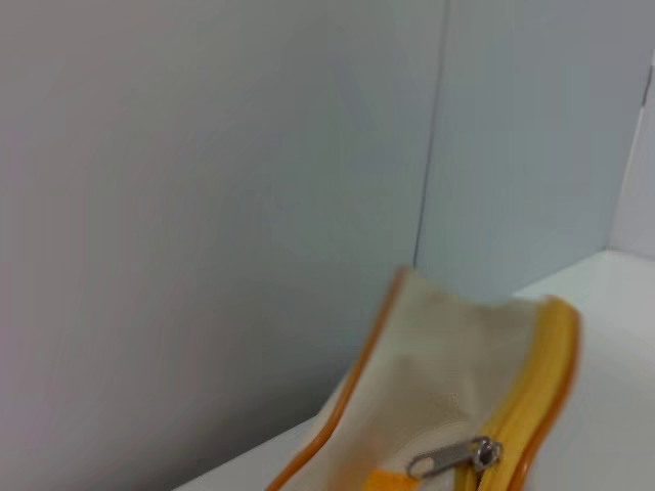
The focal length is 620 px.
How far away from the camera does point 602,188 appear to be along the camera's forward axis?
0.716 meters

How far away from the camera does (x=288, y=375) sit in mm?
426

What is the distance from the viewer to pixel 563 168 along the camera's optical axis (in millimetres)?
629

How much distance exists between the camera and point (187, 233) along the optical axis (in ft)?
1.106

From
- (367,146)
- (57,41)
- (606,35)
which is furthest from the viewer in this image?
(606,35)

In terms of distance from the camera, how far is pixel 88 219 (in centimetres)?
29.7

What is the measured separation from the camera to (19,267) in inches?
11.10

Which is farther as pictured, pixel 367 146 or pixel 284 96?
pixel 367 146

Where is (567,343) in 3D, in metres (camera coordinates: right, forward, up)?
(0.205, 0.523, -0.079)

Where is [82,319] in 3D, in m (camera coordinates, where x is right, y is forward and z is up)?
(-0.118, 0.311, -0.035)

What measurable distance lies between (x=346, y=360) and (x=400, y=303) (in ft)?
0.218

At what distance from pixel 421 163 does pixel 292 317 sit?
0.497 feet

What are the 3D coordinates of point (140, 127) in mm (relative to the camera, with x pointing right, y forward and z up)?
(-86, 300, 58)

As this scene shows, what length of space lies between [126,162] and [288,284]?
0.463 ft

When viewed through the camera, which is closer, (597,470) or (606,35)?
(597,470)

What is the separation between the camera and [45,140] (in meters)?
0.272

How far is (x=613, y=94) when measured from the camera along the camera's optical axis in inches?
25.95

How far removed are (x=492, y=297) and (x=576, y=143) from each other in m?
0.181

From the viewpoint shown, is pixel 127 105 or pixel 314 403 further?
pixel 314 403

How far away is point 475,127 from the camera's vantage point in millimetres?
497

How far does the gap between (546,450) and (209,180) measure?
26.7 cm

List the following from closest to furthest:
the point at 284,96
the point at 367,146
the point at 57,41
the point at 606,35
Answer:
the point at 57,41 < the point at 284,96 < the point at 367,146 < the point at 606,35
